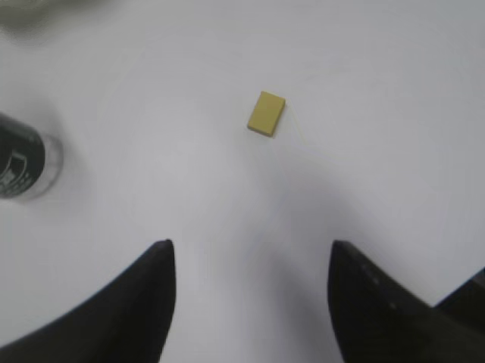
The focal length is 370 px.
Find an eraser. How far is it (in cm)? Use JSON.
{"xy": [266, 114], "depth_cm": 29.2}
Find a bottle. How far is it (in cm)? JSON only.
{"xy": [19, 156], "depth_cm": 24.9}
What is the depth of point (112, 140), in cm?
30.6
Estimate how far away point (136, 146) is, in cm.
30.4
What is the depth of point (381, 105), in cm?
29.9
